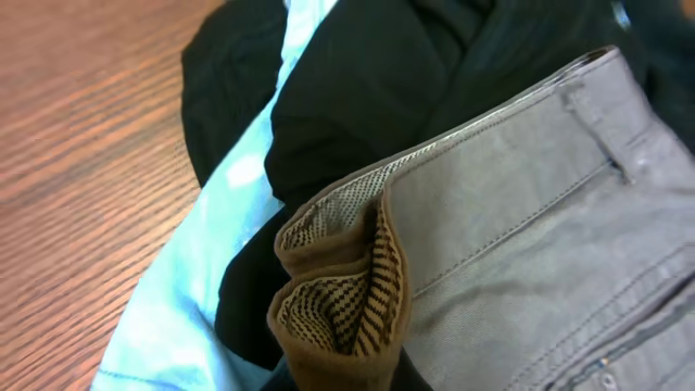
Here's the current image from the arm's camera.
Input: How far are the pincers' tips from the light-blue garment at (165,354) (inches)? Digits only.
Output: 3.8
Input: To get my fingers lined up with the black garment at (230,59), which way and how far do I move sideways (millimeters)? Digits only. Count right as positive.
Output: -54
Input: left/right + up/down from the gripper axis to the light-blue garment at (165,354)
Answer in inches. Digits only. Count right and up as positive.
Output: [-2.9, -2.0]
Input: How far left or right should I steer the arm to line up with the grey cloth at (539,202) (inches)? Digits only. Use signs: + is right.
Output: 3.4
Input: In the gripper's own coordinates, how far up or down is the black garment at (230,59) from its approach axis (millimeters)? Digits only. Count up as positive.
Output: 60
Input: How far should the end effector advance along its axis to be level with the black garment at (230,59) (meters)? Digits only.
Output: 0.103
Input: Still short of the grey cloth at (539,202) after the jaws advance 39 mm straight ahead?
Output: Yes.
